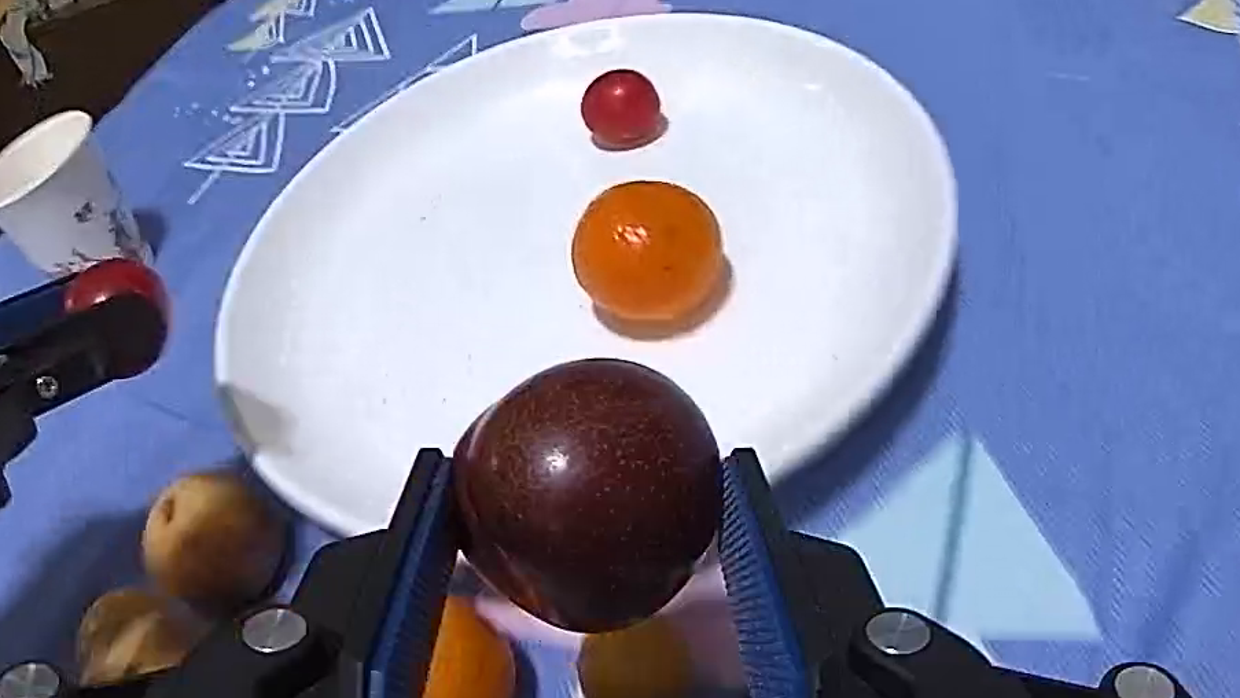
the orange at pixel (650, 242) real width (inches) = 2
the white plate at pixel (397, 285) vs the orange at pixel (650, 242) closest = orange
